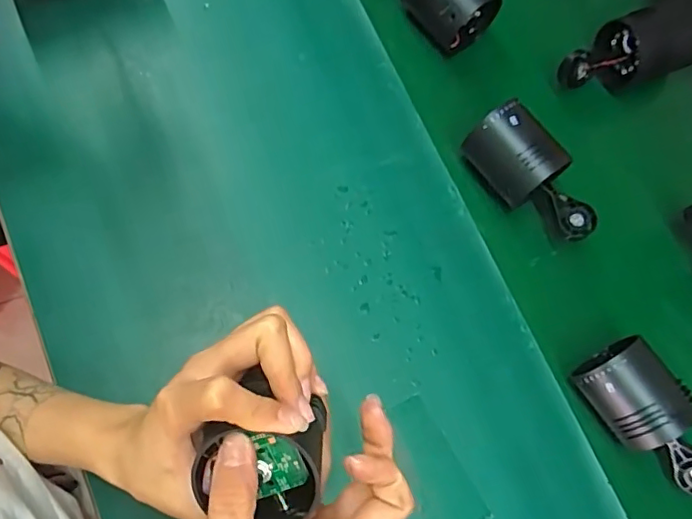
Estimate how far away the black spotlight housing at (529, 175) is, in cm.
44.4
